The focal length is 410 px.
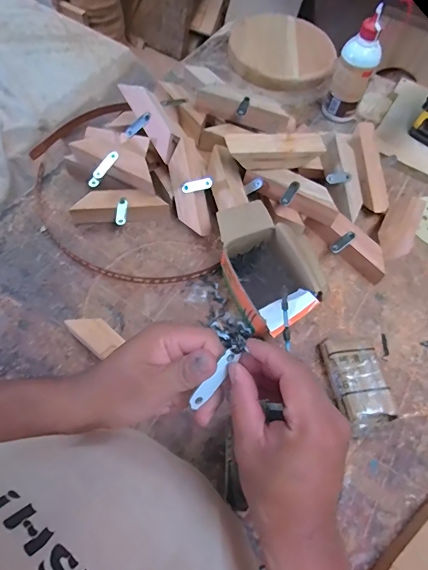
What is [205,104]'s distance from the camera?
2.257ft

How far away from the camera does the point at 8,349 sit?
1.916 ft

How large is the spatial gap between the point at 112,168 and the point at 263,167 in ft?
0.812

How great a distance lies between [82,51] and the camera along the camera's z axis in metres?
0.875

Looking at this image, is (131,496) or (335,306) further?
(335,306)

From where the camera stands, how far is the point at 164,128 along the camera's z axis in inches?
26.04

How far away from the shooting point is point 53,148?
79.3cm

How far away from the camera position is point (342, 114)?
0.826 m

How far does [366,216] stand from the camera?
0.739 m

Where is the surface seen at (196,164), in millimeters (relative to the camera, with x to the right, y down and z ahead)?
(-29, -201, 676)

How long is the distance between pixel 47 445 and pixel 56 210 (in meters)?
0.503

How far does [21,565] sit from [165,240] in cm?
55.3

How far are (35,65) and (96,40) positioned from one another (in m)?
0.150

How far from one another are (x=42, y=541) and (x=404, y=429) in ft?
1.682

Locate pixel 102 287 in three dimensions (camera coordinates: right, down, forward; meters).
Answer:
(-0.176, 0.004, 0.641)

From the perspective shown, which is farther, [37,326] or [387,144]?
[387,144]

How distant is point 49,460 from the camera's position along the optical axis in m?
0.262

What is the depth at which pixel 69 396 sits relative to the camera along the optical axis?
315 mm

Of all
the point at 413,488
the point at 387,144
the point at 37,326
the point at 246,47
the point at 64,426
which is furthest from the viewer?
the point at 246,47

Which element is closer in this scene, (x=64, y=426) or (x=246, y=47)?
(x=64, y=426)

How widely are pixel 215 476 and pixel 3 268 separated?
1.475 feet

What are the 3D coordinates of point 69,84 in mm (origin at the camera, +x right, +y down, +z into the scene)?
(-290, -404, 817)

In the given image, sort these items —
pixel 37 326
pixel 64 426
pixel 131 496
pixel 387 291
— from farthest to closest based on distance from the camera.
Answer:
pixel 387 291 > pixel 37 326 > pixel 64 426 > pixel 131 496
